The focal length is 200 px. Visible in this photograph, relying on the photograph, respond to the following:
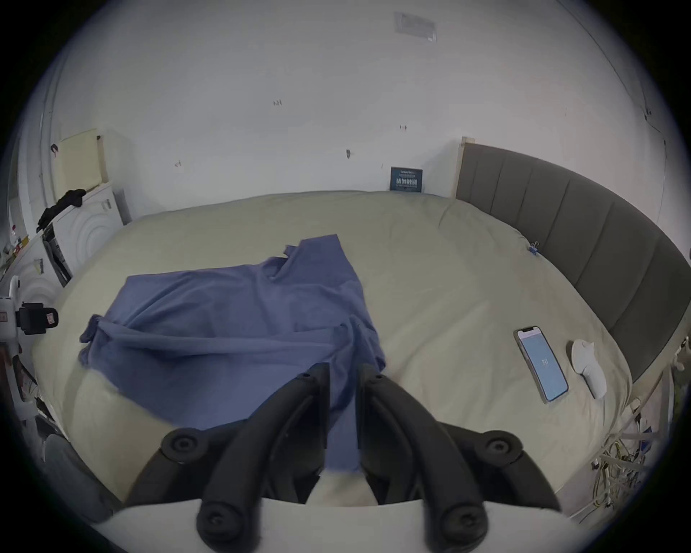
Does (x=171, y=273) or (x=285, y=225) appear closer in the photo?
(x=171, y=273)

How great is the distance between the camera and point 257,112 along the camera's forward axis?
707 millimetres

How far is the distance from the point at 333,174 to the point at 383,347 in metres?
0.913

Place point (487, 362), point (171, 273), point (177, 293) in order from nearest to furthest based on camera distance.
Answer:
1. point (487, 362)
2. point (177, 293)
3. point (171, 273)

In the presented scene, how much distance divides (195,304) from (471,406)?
0.450 m

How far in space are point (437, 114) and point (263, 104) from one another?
2.794 feet

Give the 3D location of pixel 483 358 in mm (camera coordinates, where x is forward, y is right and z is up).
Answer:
(239, 200, -119)

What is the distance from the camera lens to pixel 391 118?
0.775 meters

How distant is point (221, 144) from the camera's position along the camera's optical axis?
2.538 feet

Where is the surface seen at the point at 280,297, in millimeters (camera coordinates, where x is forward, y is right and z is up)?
(319, -106, -33)

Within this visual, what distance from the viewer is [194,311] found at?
11.34 inches

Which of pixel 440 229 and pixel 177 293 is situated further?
pixel 440 229

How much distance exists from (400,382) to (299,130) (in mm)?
1040

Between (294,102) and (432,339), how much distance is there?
1.061 metres

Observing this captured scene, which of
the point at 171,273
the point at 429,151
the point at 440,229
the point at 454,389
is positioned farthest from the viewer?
the point at 429,151

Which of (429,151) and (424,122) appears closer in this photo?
(424,122)

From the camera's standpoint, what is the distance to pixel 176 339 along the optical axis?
0.240 metres

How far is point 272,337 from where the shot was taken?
0.262m

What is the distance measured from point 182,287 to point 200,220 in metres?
0.479

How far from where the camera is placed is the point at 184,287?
13.02 inches

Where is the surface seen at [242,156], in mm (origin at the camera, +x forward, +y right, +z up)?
(832, -519, 608)

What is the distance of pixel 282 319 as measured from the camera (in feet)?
0.932

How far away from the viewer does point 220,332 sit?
0.262 m
